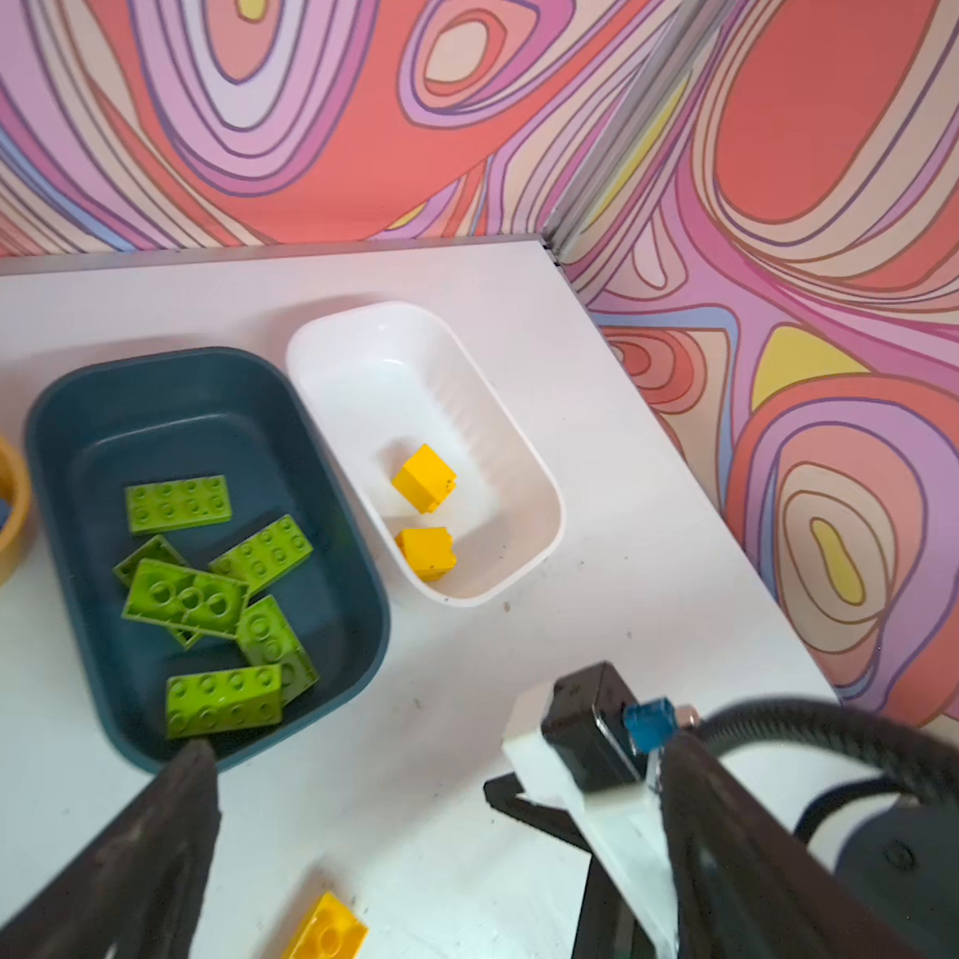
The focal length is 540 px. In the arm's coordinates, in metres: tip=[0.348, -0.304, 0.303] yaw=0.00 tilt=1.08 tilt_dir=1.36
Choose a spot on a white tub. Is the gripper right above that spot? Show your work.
White tub: at (390, 366)
Spot straight below the gripper: (240, 827)
Error right in the image ≈ 0.072 m
Error up in the image ≈ 0.353 m
Image right, in the arm's axes = (cos(yaw), sin(yaw)) = (cos(0.00), sin(0.00)) = (1.000, 0.000)
Image up, in the arm's axes = (-sin(yaw), cos(yaw)) = (0.000, 1.000)
Move = error right * image right + error up * image up = 0.072 * (1.000, 0.000) + 0.353 * (0.000, 1.000) = (0.072, 0.353) m
New position = tip + move = (0.348, -0.304) + (0.072, 0.353) = (0.420, 0.049) m
Length of the move = sqrt(0.072^2 + 0.353^2) = 0.360 m
Lined up (within 0.02 m)? 0.360 >= 0.02, so no
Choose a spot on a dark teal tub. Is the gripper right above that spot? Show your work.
Dark teal tub: at (192, 398)
Spot straight below the gripper: (240, 827)
Error right in the image ≈ -0.085 m
Error up in the image ≈ 0.256 m
Image right, in the arm's axes = (cos(yaw), sin(yaw)) = (cos(0.00), sin(0.00)) = (1.000, 0.000)
Image up, in the arm's axes = (-sin(yaw), cos(yaw)) = (0.000, 1.000)
Move = error right * image right + error up * image up = -0.085 * (1.000, 0.000) + 0.256 * (0.000, 1.000) = (-0.085, 0.256) m
New position = tip + move = (0.348, -0.304) + (-0.085, 0.256) = (0.263, -0.048) m
Length of the move = sqrt((-0.085)^2 + 0.256^2) = 0.270 m
Lined up (within 0.02 m)? 0.270 >= 0.02, so no
